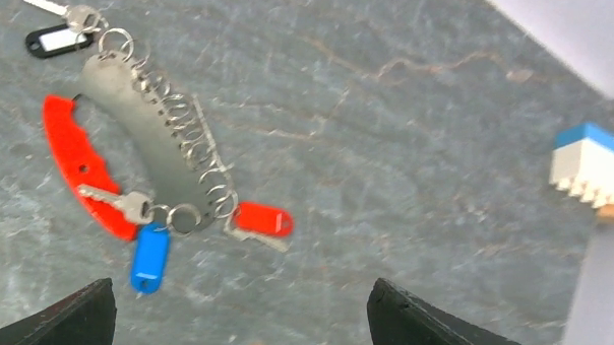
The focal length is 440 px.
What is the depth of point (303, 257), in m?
0.343
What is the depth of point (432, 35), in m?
0.427
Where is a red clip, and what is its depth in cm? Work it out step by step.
Pixel: (81, 165)
Edge pixels: (46, 97), (121, 238)
Apparent size = sqrt((121 - 46)^2 + (238 - 97)^2) = 160 px
Actual size ≈ 11.3 cm
Depth = focal length * actual size / apparent size = 440 * 11.3 / 160 = 31.1 cm
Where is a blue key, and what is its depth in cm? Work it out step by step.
Pixel: (154, 236)
Edge pixels: (144, 293), (155, 224)
Apparent size = sqrt((155 - 144)^2 + (293 - 224)^2) = 70 px
Actual size ≈ 4.9 cm
Depth = focal length * actual size / apparent size = 440 * 4.9 / 70 = 30.8 cm
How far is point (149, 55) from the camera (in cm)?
33.9
